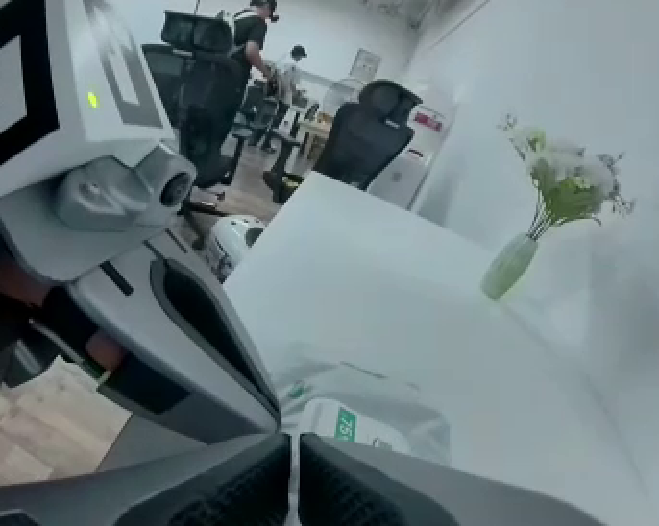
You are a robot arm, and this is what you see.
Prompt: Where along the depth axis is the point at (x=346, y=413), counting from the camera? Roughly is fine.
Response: approx. 14 cm

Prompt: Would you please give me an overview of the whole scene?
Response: The view is tilted and looks past a grey and white gripper onto a white table, where a white item with a green label lies with clear plastic and a vase of white flowers stands near the wall. Beyond the table are black office chairs and a white helmet-like object. Two people are standing further back in the room.

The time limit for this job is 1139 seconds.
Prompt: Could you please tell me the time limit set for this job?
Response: 1139 seconds

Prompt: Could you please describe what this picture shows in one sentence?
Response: A gripper with dark fingertips is over a white table holding a clear plastic bag with a white item and a vase of flowers, with office chairs and people in the background.

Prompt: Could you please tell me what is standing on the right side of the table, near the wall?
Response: A vase of white flowers

